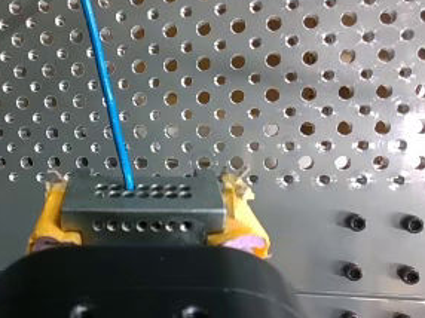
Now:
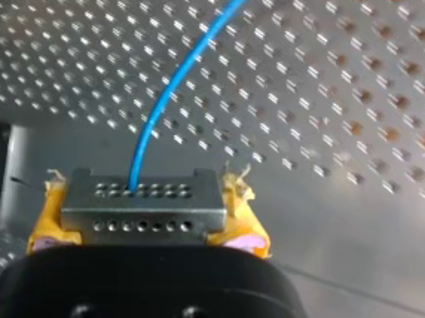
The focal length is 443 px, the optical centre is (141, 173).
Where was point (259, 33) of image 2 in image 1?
[6, 57]
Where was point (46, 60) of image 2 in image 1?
out of view
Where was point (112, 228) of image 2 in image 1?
moved
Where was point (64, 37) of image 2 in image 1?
out of view
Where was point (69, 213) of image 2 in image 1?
moved
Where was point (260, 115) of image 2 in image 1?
[30, 136]
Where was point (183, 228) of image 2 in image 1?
moved
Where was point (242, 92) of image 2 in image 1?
[8, 118]
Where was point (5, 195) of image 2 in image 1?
out of view
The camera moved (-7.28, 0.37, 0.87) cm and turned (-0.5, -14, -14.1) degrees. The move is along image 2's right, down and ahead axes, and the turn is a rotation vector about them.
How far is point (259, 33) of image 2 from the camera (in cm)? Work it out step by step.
In image 1: (6, 57)
Lens distortion: small
Corrected for the turn = (6, 57) rotated by (0.5, 14, 14.1) degrees = (148, 42)
Parallax in x = 148 - 259 = -111 px
Pixels from centre = 148 - 141 = 7 px
Depth = (focal length * move right - pixels from centre * move ahead) / parallax = (443 * (-7.28) - 7 * 0.87) / (-111) = (-3225.04 - 6.09) / (-111) = -3231.13 / (-111) = 29.1 cm
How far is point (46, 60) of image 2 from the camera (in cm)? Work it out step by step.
In image 1: out of view, so can't triangulate
Depth by eye ≈ 38.0 cm
